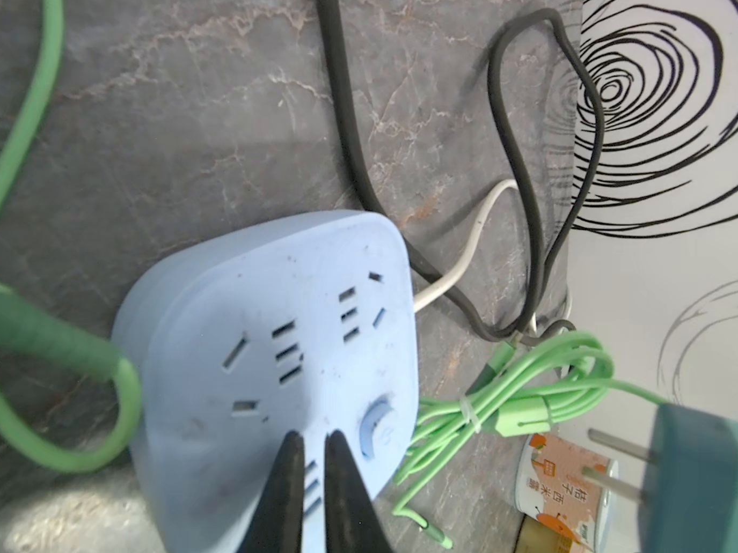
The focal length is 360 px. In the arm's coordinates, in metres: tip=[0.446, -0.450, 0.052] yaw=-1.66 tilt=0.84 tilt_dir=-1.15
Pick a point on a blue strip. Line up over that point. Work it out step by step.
Blue strip: at (279, 348)
Where the gripper would land: (299, 431)
Error right in the picture: about -0.007 m
Error up in the picture: about 0.024 m
Picture right, in the arm's axes = (cos(yaw), sin(yaw)) = (cos(-1.66), sin(-1.66)) = (-0.089, -0.996)
Picture up, in the arm's axes = (-sin(yaw), cos(yaw)) = (0.996, -0.089)
Move = error right * picture right + error up * picture up = -0.007 * (-0.089, -0.996) + 0.024 * (0.996, -0.089) = (0.025, 0.005) m
Goal = tip + move = (0.446, -0.450) + (0.025, 0.005) = (0.471, -0.445) m
Length of the move = sqrt(0.025^2 + 0.005^2) = 0.025 m
Lined up before moving (within 0.02 m)? 0.025 >= 0.02, so no
